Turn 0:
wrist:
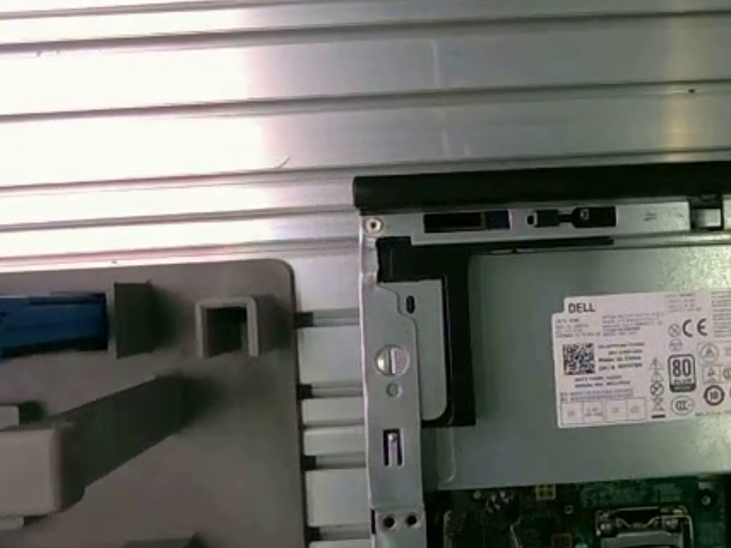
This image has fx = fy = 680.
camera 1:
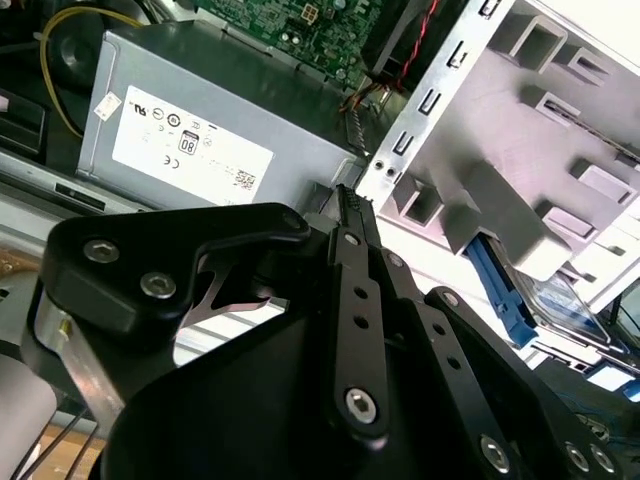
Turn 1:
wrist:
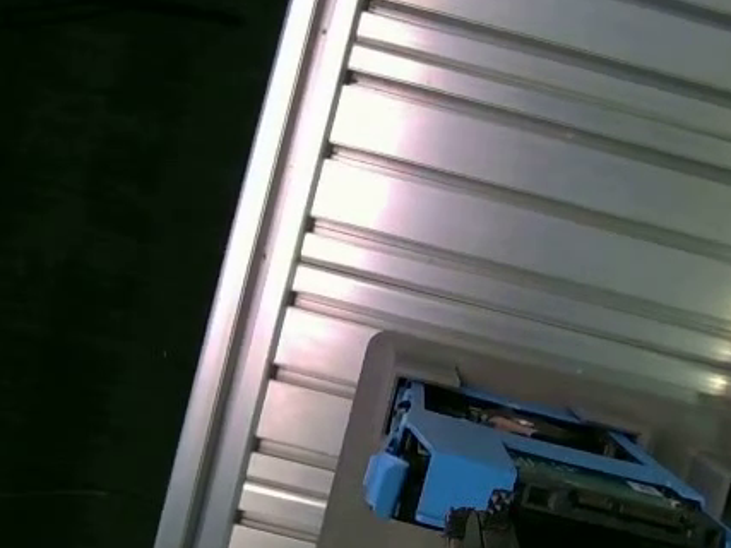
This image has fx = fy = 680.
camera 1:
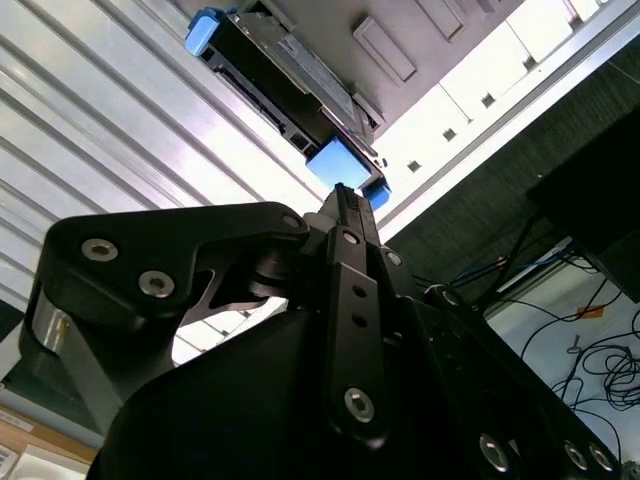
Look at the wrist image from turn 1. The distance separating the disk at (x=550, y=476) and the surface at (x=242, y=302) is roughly 20.2 centimetres.
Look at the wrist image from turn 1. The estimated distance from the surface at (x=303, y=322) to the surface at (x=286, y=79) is 12.6 centimetres.
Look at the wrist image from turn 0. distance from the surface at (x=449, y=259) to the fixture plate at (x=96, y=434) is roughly 16.3 centimetres
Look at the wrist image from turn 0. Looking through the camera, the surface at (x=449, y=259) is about 20.9 centimetres away.
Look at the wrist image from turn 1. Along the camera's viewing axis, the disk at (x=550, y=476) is 20.7 centimetres out.
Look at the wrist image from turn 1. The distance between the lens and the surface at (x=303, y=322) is 36.0 centimetres.
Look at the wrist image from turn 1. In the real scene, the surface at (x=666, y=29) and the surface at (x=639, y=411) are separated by 20.1 centimetres, point to point.
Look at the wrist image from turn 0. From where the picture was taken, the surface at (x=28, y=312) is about 28.5 centimetres away.
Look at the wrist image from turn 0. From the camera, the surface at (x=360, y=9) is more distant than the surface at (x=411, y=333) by 17.4 centimetres.
